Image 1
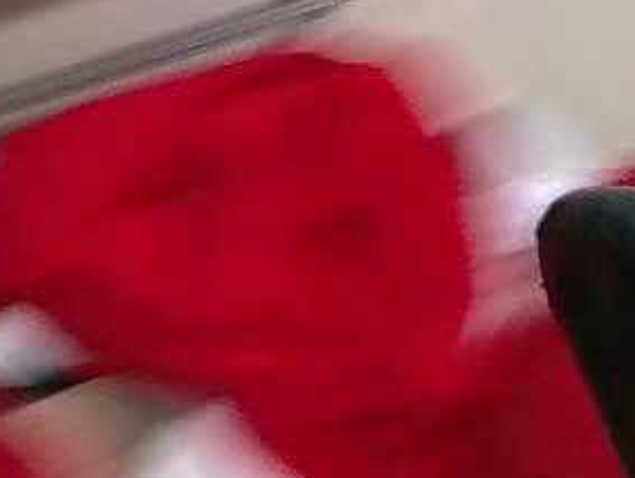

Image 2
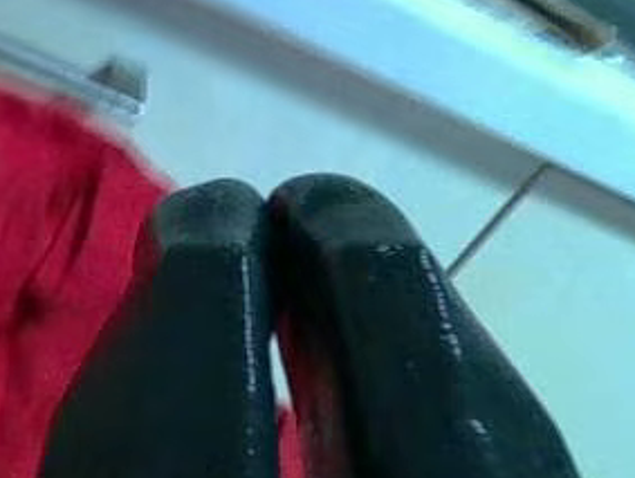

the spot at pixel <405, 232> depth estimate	8.7 centimetres
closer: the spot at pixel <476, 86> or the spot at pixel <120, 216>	The spot at pixel <120, 216>
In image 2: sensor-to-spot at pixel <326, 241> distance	8.1 centimetres
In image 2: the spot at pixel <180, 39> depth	34.0 centimetres
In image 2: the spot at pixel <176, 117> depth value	36.4 centimetres
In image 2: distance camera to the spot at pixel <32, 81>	32.5 centimetres
